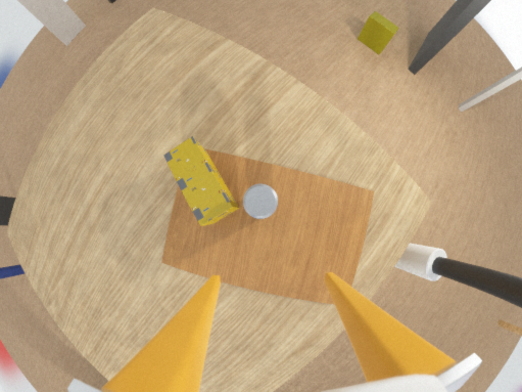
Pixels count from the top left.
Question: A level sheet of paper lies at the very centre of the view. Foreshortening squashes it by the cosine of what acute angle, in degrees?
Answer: 4

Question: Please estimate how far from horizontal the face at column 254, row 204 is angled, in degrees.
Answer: 0

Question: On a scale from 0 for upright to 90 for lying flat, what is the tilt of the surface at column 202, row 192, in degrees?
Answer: 90

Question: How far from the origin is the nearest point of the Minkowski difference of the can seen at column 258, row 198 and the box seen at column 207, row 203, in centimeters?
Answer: 2

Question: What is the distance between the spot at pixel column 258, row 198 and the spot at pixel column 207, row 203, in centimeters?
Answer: 9

